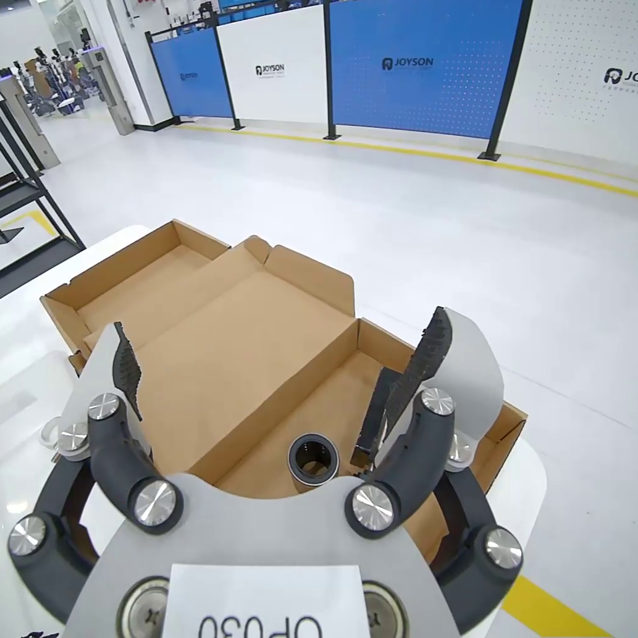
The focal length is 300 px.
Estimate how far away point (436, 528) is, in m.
0.30
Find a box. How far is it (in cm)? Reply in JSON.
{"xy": [218, 350], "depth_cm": 41.0}
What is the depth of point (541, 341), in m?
1.09
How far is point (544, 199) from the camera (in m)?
1.67
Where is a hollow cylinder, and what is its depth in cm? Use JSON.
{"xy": [311, 458], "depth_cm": 32.3}
